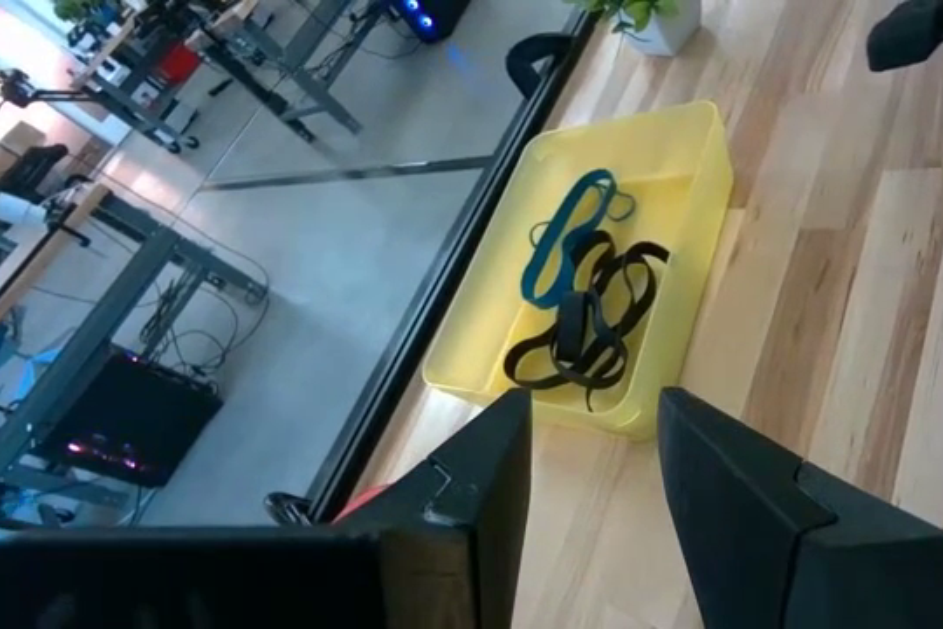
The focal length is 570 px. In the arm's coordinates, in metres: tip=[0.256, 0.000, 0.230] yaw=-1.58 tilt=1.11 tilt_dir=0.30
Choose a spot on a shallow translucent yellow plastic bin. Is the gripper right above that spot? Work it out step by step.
Shallow translucent yellow plastic bin: at (660, 149)
Where the gripper would land: (842, 624)
Error right in the image ≈ -0.030 m
Error up in the image ≈ 0.357 m
Image right, in the arm's axes = (cos(yaw), sin(yaw)) = (cos(-1.58), sin(-1.58)) = (-0.009, -1.000)
Image up, in the arm's axes = (-sin(yaw), cos(yaw)) = (1.000, -0.009)
Move = error right · image right + error up · image up = -0.030 · (-0.009, -1.000) + 0.357 · (1.000, -0.009) = (0.357, 0.027) m
New position = tip + move = (0.256, 0.000) + (0.357, 0.027) = (0.613, 0.027) m
Length of the move = √(0.357² + 0.027²) = 0.358 m
Lined up (within 0.02 m)? 0.358 ≥ 0.02, so no
